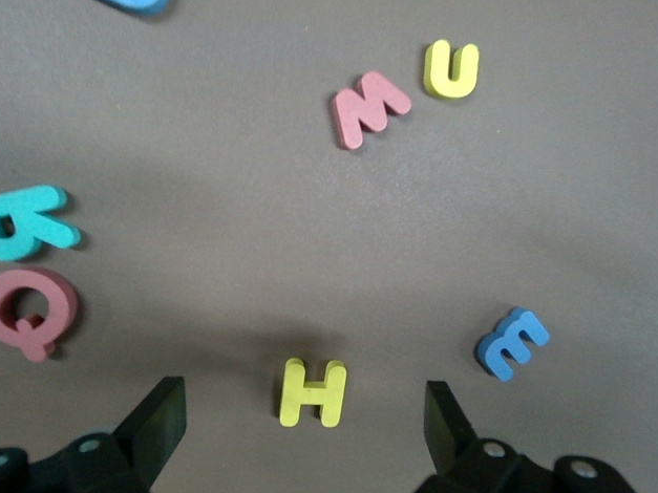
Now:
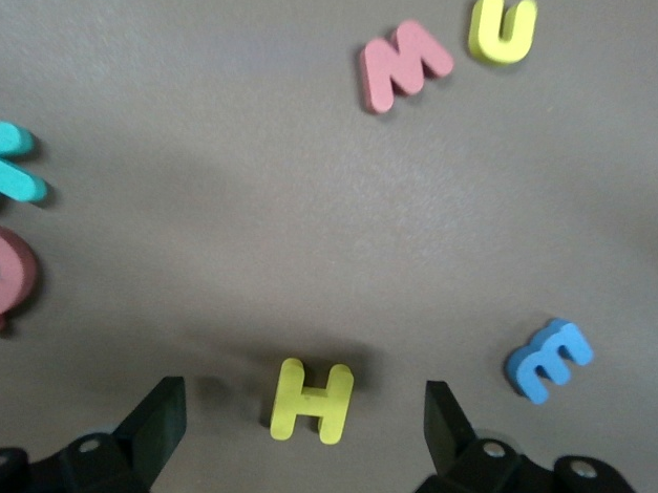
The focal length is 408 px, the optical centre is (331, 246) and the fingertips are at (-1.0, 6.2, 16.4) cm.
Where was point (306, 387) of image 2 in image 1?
[307, 381]
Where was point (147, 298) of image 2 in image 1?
[169, 316]
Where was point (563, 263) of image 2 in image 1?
[519, 261]
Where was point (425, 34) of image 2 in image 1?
[385, 81]
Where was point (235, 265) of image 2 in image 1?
[240, 284]
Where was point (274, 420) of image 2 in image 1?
[282, 410]
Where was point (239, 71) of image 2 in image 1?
[231, 124]
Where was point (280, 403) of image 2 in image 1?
[286, 396]
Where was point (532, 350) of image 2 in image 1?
[497, 336]
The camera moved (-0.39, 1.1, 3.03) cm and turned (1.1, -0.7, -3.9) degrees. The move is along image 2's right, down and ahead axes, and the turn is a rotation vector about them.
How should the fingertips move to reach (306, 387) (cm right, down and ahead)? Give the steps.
Same point in image 1: (307, 381)
Lens distortion: small
Without the rotation = (307, 381) rotated by (-1.1, 0.7, 3.9) degrees = (302, 388)
Disparity in x = 302 − 306 = -4 px, too small to triangulate
Depth by eye ≈ 16.1 cm
Right of the camera = (x − centre x) × depth / focal length = (306 − 331) × 16.1 / 408 = -1.0 cm
Down from the camera = (y − centre y) × depth / focal length = (387 − 246) × 16.1 / 408 = 5.6 cm
From the fingertips = (right, down, depth) − fingertips = (-1.0, 5.6, 16.1) − (-1.0, 6.2, 16.4) = (0.0, -0.6, -0.3) cm
Between the fingers? yes
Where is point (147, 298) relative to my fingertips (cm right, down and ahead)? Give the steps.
Same point in image 1: (169, 316)
Lens distortion: small
Without the rotation = (169, 316) rotated by (-1.1, 0.7, 3.9) degrees = (170, 313)
Disparity in x = 170 − 147 = 23 px
Pixels from centre = 170 − 331 = -161 px
Depth = (focal length × move right − pixels from centre × move ahead) / disparity = (408 × (-0.39) − (-161) × 3.03) / 23 = (-159.12 − (-487.83)) / 23 = 328.71 / 23 = 14.3 cm
Right of the camera = (x − centre x) × depth / focal length = (147 − 331) × 14.3 / 408 = -6.4 cm
Down from the camera = (y − centre y) × depth / focal length = (298 − 246) × 14.3 / 408 = 1.8 cm
From the fingertips = (right, down, depth) − fingertips = (-6.4, 1.8, 14.3) − (-1.0, 6.2, 16.4) = (-5.4, -4.4, -2.1) cm
Between the fingers? no
